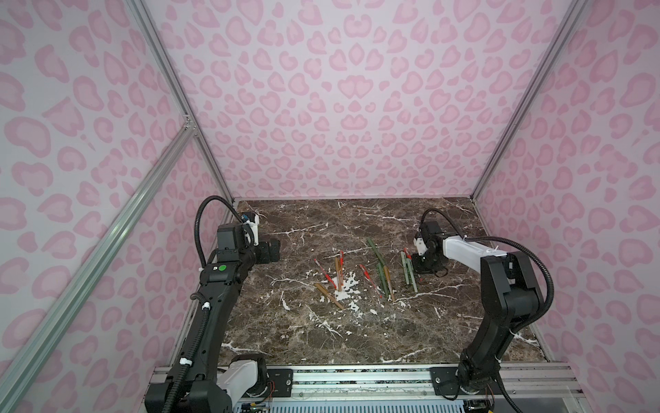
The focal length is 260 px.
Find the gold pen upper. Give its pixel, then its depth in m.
(337, 261), 1.004 m
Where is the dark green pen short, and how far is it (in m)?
(380, 270), 0.974 m
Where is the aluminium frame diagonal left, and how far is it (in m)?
(163, 163), 0.787 m
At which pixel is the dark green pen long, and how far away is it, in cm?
(368, 239), 107.0 cm
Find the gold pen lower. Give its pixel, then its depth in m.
(322, 289), 0.932 m
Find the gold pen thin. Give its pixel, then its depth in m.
(386, 268), 0.986 m
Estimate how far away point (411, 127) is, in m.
1.00
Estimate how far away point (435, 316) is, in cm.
87.6
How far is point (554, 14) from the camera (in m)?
0.73
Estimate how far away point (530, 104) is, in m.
0.89
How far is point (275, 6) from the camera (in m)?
0.72
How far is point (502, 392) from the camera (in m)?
0.72
